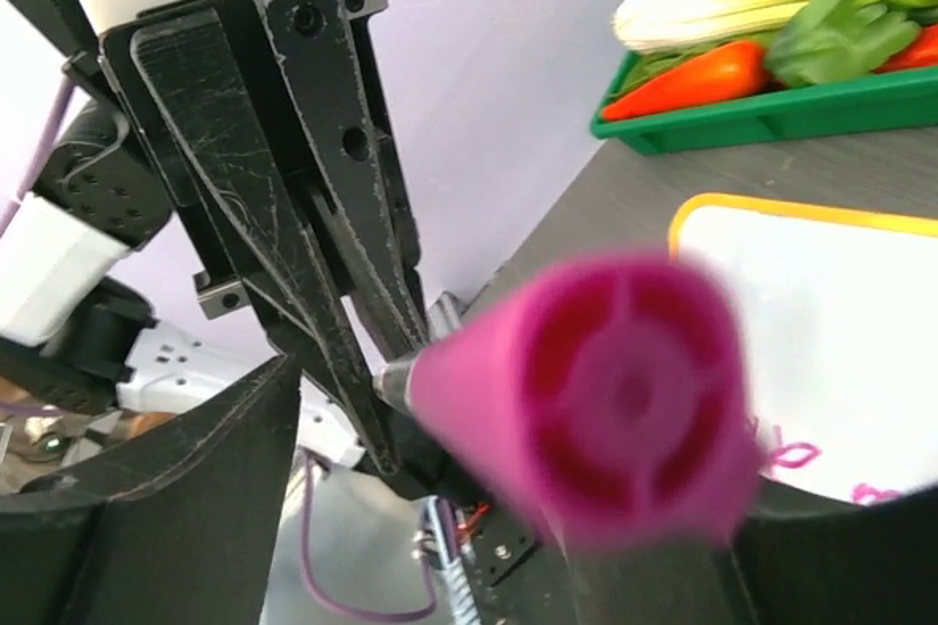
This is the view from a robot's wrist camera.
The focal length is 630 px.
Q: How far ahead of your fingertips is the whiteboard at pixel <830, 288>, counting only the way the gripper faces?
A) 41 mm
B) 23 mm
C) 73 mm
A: C
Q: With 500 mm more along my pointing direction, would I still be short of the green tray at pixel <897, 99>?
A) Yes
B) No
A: B
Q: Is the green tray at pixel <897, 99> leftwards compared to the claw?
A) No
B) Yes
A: A
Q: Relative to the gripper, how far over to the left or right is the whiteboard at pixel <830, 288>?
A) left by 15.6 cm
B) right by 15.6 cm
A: B
